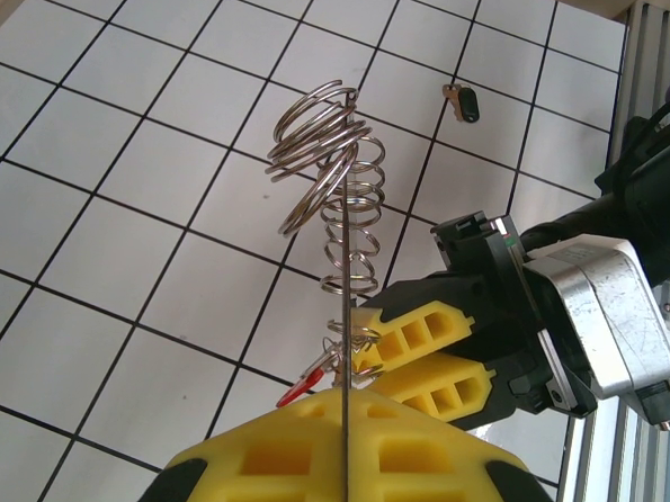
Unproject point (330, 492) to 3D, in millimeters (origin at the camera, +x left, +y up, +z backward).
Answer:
(1, -32, -58)

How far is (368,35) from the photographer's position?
21.48 inches

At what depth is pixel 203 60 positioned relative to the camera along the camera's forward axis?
1.668 feet

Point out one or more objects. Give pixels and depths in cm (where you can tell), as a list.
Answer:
- red key (300, 384)
- white tiled floor (117, 179): 44.7 cm
- hoop (348, 314)

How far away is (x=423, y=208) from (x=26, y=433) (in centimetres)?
40.9

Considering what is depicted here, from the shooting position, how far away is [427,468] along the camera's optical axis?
73mm

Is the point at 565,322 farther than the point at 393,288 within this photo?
No

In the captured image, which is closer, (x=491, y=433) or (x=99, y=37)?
(x=491, y=433)

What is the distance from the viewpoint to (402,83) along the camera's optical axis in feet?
1.717

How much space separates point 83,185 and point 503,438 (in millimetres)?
467

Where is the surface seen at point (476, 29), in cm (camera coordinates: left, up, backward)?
(-18.3, 28.5, -56.7)

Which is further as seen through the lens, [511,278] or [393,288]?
[393,288]

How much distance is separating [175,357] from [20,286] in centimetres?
15.6

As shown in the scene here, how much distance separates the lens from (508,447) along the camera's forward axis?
39.3cm

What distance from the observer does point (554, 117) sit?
1.733 ft

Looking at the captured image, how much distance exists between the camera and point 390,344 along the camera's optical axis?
7.51 inches

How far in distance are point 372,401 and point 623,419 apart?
0.437 metres

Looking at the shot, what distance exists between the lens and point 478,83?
1.756 feet
